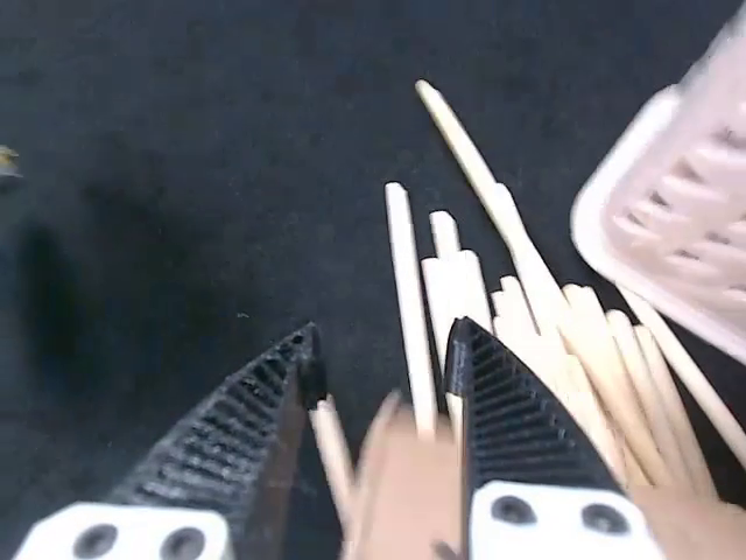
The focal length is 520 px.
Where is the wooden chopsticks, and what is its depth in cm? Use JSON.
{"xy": [461, 281], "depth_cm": 18.4}
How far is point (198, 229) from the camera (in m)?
0.206
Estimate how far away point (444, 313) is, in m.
0.183
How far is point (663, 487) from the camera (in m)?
0.157
